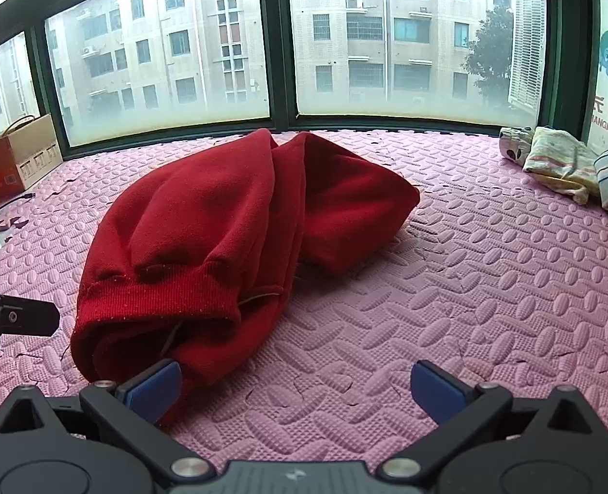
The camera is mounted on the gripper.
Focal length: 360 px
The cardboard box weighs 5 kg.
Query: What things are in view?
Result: A red garment, a pink textured mat, a cardboard box, a folded cloth, windows and a black gripper with blue pads.
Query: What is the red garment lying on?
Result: The pink textured mat.
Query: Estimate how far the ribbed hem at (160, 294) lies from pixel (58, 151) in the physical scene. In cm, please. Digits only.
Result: 82.5
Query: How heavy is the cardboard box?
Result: 5 kg.
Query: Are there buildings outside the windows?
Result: Yes, there are buildings outside the windows.
